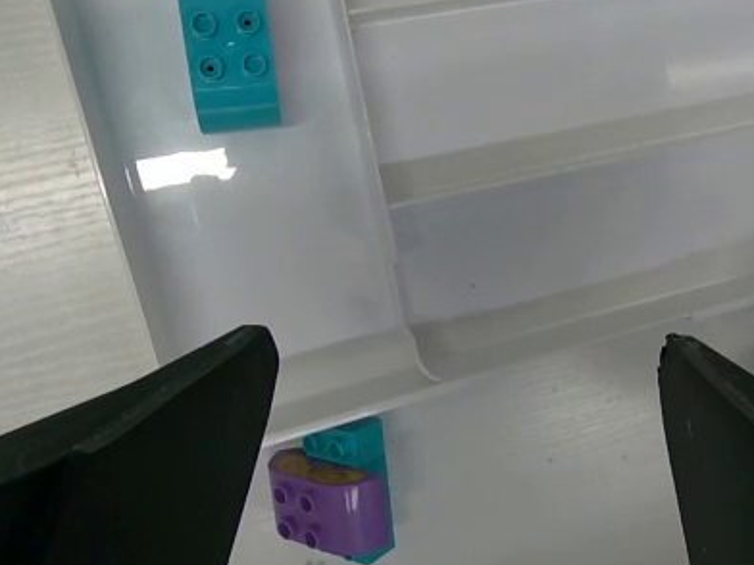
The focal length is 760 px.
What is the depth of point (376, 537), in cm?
31.8
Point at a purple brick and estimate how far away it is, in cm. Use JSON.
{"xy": [329, 506], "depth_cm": 31.3}
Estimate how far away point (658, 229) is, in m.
0.388
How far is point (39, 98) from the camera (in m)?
0.304
